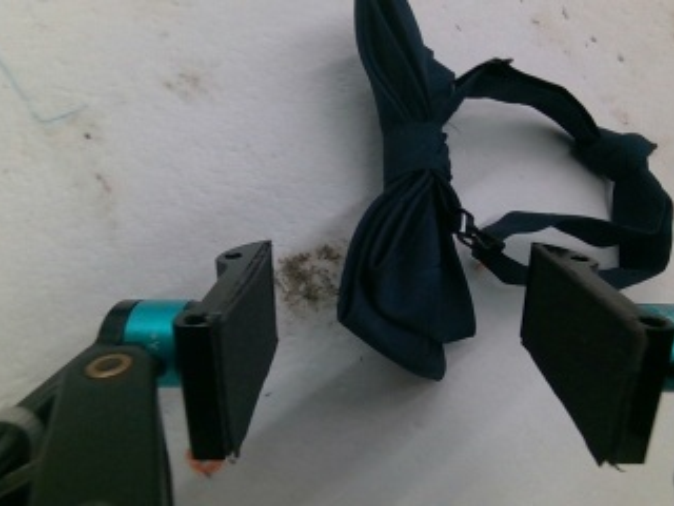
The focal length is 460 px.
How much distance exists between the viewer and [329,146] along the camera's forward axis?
0.490 ft

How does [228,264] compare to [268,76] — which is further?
[268,76]

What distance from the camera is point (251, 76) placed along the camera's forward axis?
153mm

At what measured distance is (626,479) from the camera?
0.132 m

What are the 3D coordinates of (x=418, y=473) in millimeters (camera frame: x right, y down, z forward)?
(22, 59, 122)

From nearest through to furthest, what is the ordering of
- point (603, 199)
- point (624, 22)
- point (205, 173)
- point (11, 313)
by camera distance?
point (11, 313)
point (205, 173)
point (603, 199)
point (624, 22)

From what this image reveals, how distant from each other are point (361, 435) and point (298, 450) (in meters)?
0.017

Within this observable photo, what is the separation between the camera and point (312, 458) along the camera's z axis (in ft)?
0.389

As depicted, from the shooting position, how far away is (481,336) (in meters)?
0.138

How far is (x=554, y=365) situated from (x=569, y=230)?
0.079 meters

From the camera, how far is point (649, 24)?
201 mm

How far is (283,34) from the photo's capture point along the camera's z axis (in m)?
0.161

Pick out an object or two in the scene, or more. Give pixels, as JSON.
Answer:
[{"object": "bow tie", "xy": [411, 211]}]

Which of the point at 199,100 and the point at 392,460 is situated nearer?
the point at 392,460

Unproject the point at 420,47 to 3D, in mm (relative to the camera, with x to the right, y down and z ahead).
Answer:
(23, -57, 125)

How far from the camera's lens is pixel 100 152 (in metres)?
0.135

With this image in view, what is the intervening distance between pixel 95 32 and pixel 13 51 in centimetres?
2.4

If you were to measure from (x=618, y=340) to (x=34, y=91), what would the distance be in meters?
0.161
